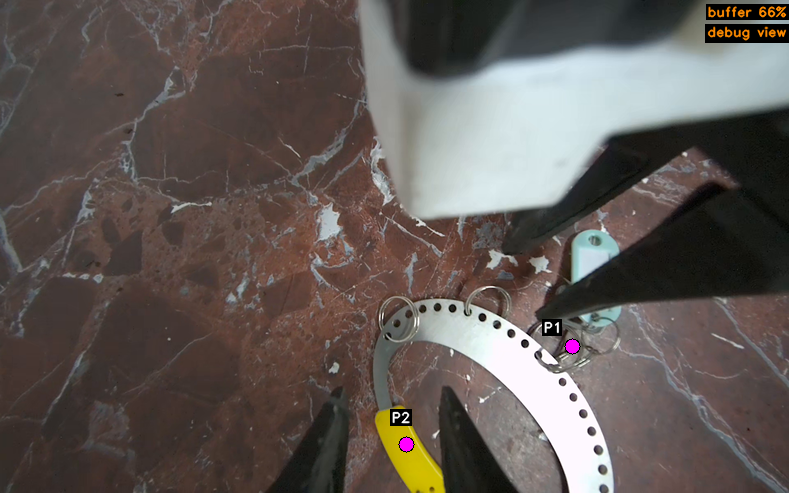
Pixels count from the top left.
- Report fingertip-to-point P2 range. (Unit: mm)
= 65
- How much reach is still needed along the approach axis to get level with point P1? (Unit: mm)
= 47
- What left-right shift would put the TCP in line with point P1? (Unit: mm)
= right: 98
